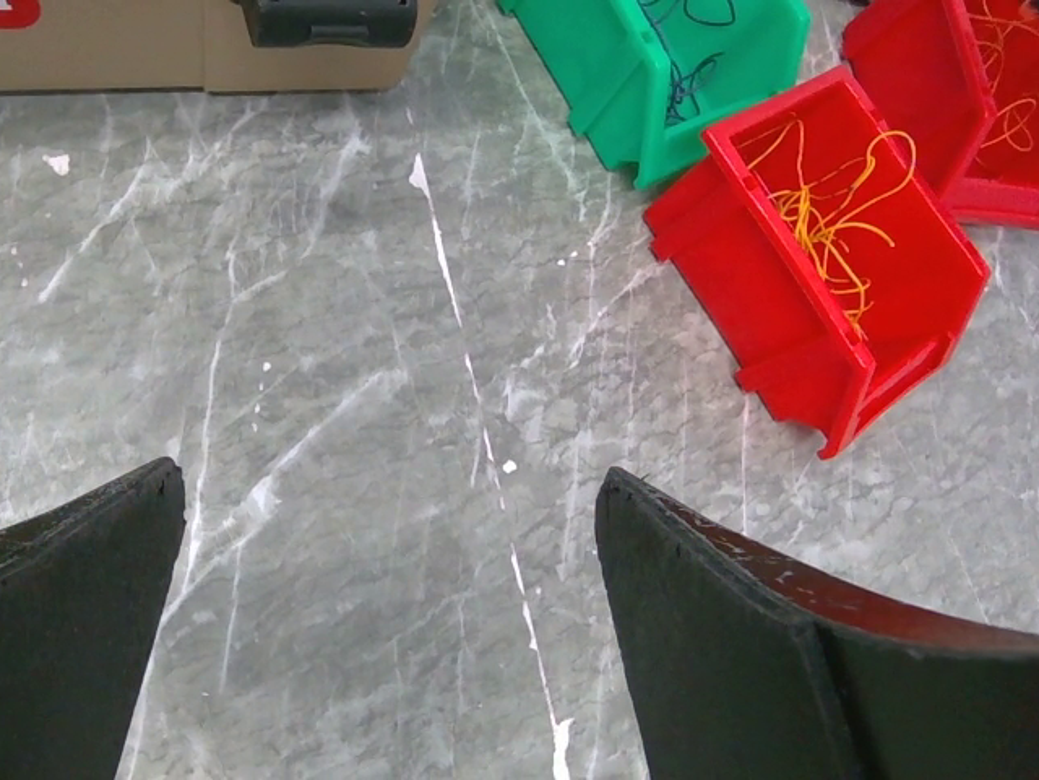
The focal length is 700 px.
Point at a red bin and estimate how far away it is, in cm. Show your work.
Location: (833, 350)
Endpoints: (718, 326), (930, 189)
Apparent size = √((930 - 718)² + (326 - 189)²) = 252 px
Real size ≈ 13.2 cm
Distance from the camera = focal length × real size / apparent size = 700 × 13.2 / 252 = 36.7 cm
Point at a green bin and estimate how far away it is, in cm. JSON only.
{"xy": [661, 64], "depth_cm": 34.4}
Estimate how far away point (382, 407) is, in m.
0.340
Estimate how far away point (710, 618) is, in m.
0.091
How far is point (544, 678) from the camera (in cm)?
32.7
